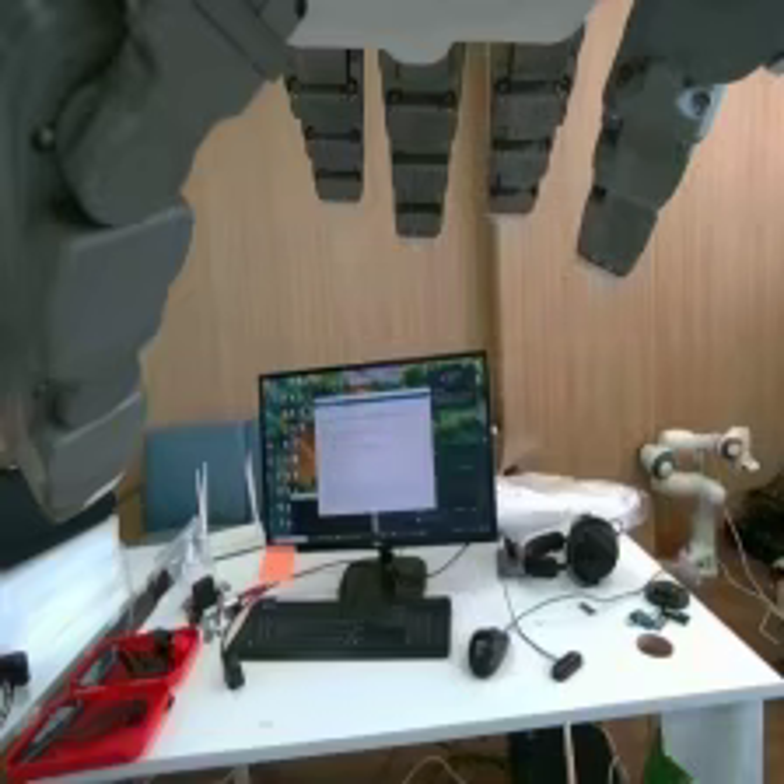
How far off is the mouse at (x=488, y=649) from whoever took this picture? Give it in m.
0.840m
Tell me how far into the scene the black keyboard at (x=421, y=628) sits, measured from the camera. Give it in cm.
94.6cm
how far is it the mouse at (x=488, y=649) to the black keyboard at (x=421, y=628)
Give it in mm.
154mm
